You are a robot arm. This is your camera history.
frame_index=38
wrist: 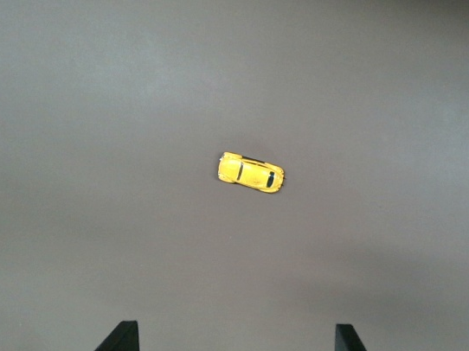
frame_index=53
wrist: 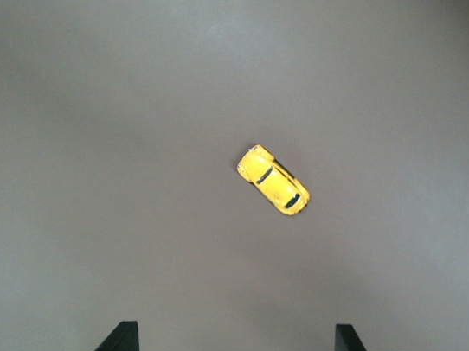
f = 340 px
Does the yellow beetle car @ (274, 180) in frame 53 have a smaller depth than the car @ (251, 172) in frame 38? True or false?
true
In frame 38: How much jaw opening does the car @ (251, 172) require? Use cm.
4.4 cm
